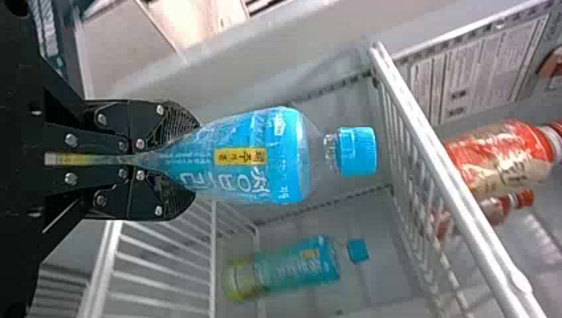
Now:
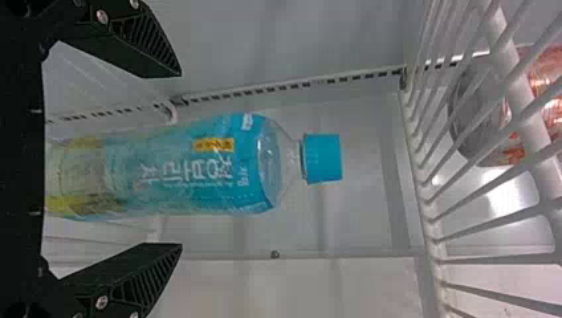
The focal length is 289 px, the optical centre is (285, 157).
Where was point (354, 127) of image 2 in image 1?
[371, 223]
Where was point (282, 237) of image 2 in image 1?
[342, 302]
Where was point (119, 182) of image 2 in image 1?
[267, 278]
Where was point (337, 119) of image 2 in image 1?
[359, 219]
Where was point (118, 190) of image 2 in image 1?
[266, 282]
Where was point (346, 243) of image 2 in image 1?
[382, 298]
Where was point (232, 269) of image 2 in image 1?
out of view
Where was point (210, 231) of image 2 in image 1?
[294, 305]
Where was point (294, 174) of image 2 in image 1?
[346, 261]
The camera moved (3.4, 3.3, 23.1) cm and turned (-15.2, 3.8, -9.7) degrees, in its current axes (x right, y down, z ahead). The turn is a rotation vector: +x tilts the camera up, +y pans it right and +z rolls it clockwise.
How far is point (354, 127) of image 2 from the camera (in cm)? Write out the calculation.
In image 1: (371, 223)
Lens distortion: small
Without the rotation = (371, 223) rotated by (15.2, -3.8, 9.7) degrees = (343, 156)
Parallax in y = 156 − 127 = 29 px
Pixels from centre = 156 − 157 = -1 px
Depth = (focal length × move down − pixels from centre × move ahead) / parallax = (289 × 3.3 − (-1) × 23.1) / 29 = (953.7 − (-23.1)) / 29 = 976.8 / 29 = 33.7 cm
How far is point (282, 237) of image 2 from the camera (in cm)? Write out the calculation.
In image 1: (342, 302)
Lens distortion: small
Without the rotation = (342, 302) rotated by (15.2, -3.8, 9.7) degrees = (301, 220)
Parallax in x = 301 − 282 = 19 px
Pixels from centre = 301 − 285 = 16 px
Depth = (focal length × move right − pixels from centre × move ahead) / parallax = (289 × 3.4 − 16 × 23.1) / 19 = (982.6 − 369.6) / 19 = 613 / 19 = 32.3 cm
